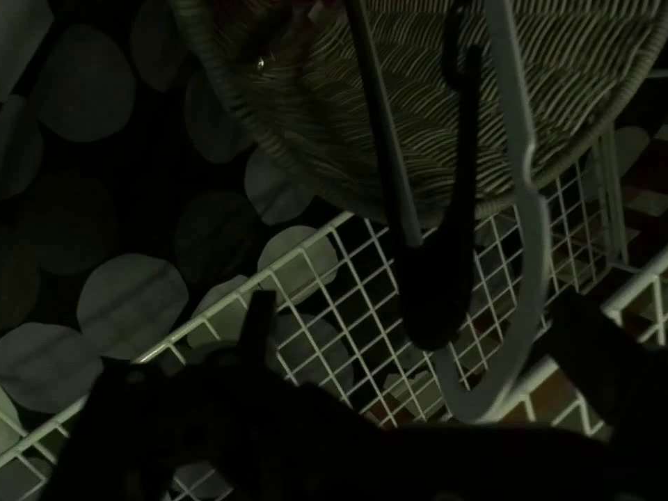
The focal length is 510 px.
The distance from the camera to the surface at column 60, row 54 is 0.367 m.
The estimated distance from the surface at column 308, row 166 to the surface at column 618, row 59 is 0.195 m.
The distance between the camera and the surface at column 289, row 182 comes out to 0.510 m.
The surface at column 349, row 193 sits 0.233 m from the camera.
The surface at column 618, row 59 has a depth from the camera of 0.292 m.
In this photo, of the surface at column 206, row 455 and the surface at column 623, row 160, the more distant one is the surface at column 623, row 160.
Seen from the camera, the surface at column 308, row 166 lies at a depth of 0.228 m.
